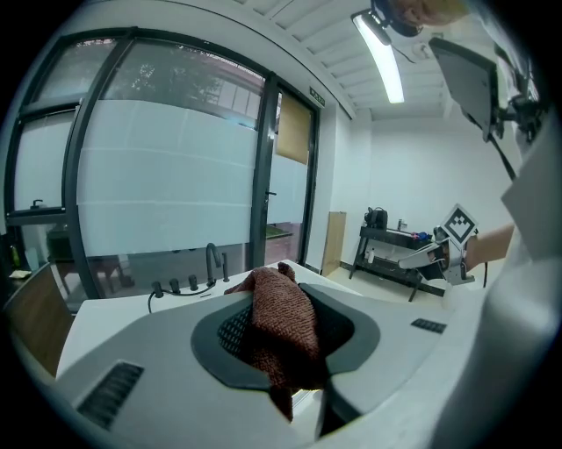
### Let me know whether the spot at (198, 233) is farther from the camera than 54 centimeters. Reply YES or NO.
YES

